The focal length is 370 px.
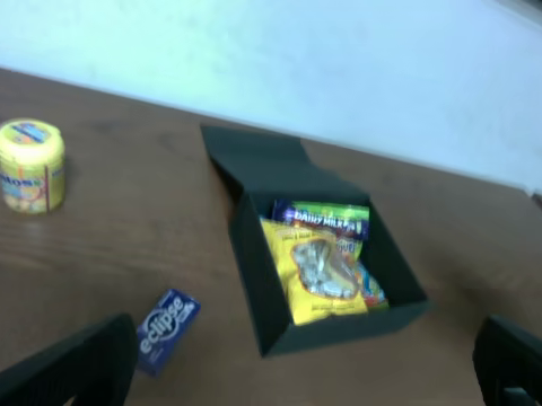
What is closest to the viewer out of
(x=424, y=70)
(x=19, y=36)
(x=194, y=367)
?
(x=194, y=367)

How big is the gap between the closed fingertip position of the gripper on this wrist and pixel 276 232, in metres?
0.325

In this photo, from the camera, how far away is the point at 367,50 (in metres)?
0.659

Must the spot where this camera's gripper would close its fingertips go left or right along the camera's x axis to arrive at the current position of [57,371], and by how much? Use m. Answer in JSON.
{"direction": "left", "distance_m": 0.047}

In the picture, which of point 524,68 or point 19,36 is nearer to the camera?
point 19,36

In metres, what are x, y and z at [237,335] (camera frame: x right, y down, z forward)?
(-0.035, 0.145, 0.405)

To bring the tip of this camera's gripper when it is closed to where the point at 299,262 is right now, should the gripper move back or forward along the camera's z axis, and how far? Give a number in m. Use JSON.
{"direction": "forward", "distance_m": 0.304}

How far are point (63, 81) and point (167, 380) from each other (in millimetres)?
503

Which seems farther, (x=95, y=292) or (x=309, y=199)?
(x=309, y=199)

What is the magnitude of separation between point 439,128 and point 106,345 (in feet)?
2.833

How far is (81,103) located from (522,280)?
85.3 centimetres

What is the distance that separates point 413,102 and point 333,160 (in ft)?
0.711

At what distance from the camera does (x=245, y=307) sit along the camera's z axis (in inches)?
17.05

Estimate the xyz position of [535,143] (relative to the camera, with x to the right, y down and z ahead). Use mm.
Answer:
(691, -155, 894)

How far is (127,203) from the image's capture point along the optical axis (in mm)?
481

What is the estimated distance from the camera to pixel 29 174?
38.2cm

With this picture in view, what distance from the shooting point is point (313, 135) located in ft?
2.533

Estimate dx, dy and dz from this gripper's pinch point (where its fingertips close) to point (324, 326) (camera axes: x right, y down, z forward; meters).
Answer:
(0.048, 0.092, 0.275)

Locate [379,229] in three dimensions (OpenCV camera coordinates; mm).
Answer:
(156, 38, 511)

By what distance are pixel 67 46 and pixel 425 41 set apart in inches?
23.82

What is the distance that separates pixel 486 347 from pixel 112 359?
89 millimetres

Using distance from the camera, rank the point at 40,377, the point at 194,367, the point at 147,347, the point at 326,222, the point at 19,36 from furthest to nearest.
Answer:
the point at 19,36
the point at 326,222
the point at 194,367
the point at 147,347
the point at 40,377

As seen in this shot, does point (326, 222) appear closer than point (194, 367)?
No

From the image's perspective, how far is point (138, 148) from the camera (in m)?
0.560

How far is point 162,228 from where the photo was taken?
473 mm

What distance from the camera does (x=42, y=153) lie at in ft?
1.233

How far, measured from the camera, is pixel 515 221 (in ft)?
2.818
